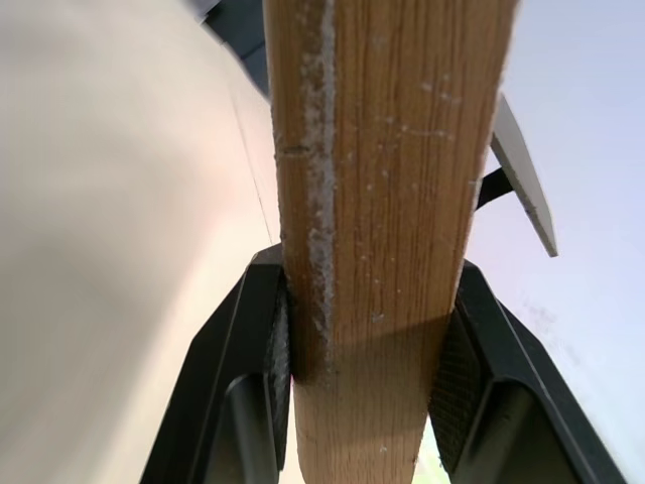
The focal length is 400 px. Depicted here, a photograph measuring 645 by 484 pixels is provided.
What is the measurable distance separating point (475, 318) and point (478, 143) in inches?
1.07

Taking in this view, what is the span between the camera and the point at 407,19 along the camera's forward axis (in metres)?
0.052

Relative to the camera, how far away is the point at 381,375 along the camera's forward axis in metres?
0.073

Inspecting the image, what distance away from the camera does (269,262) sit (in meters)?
0.076

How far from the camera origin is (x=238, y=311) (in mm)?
63

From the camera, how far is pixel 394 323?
0.218 feet

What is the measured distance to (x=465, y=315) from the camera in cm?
6.4

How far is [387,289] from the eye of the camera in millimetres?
63

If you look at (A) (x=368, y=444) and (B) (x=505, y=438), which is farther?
(A) (x=368, y=444)

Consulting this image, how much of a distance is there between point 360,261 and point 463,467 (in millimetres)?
41

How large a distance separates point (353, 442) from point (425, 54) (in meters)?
0.076

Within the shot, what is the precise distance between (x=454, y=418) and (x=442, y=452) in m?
0.013

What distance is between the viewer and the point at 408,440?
87 millimetres

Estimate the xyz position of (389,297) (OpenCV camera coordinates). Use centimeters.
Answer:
(1.2, 0.9, 6.4)

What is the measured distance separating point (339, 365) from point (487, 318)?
0.087ft

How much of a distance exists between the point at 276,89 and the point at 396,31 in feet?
0.058

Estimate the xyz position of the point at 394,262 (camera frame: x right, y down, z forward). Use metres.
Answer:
(0.012, 0.003, 0.062)

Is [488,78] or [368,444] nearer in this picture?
[488,78]

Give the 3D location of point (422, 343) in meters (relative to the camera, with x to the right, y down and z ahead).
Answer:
(0.018, 0.018, 0.069)

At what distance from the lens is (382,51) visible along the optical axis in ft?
0.173
